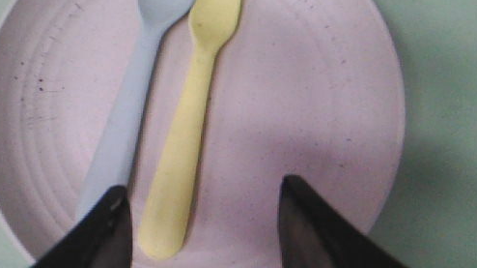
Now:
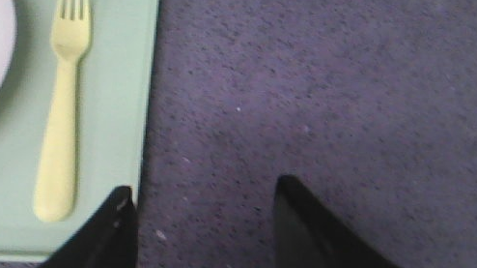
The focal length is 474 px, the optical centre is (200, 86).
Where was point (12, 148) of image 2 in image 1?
hidden
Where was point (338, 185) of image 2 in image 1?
out of view
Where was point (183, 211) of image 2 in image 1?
out of view
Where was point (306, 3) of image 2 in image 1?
out of view
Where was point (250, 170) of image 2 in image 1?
out of view
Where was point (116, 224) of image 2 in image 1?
on the gripper
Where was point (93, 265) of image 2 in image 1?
on the gripper
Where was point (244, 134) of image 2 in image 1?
out of view
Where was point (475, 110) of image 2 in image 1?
out of view
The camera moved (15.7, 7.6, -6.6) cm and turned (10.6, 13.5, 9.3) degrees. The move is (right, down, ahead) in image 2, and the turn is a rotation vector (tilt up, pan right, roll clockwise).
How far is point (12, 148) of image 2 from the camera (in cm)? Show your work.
Match in image 1: hidden, so can't triangulate
Depth ≈ 29.2 cm
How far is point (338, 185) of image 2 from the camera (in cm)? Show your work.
Match in image 1: out of view, so can't triangulate
Depth ≈ 31.1 cm
